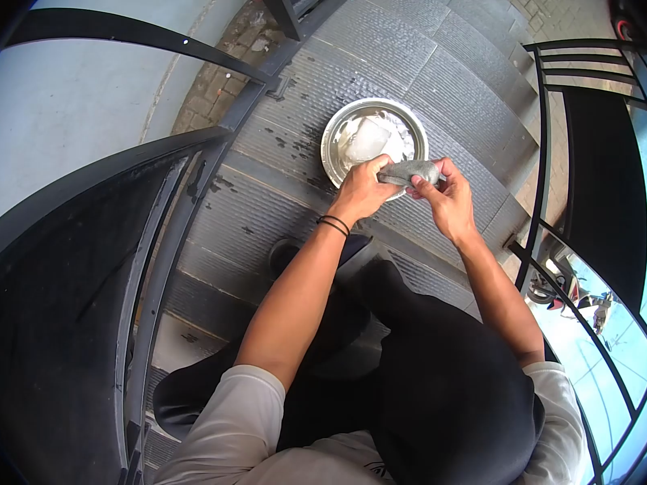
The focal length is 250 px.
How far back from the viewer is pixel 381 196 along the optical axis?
355 mm

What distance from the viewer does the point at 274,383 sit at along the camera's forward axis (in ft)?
0.82

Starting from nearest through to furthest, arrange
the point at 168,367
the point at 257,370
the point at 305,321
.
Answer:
1. the point at 257,370
2. the point at 305,321
3. the point at 168,367

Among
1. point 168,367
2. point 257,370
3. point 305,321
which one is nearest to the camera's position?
point 257,370

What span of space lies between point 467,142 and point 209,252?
82.3 cm

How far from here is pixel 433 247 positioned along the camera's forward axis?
0.69 meters

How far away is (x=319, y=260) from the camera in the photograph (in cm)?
32.9

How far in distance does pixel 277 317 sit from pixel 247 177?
28.3 cm

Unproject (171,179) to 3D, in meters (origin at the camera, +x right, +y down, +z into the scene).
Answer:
(-0.190, -0.080, 0.264)

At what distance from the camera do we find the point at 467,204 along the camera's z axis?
294 millimetres

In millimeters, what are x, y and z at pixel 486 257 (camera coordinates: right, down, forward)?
(223, 20, 289)

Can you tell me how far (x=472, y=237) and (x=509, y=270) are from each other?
2064mm

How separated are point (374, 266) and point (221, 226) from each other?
32.3 cm

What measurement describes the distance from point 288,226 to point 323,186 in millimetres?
177

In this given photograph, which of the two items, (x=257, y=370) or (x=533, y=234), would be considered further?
(x=533, y=234)

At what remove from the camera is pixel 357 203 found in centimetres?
35.0

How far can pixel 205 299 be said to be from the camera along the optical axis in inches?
21.10

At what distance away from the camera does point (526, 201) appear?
4.865 feet

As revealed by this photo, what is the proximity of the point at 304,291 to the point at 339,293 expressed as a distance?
179 millimetres

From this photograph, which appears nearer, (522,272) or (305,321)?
(305,321)

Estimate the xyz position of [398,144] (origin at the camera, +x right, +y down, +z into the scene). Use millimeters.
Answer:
(171, -229, 527)

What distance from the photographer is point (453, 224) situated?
300 millimetres

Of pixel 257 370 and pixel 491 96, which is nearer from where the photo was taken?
pixel 257 370
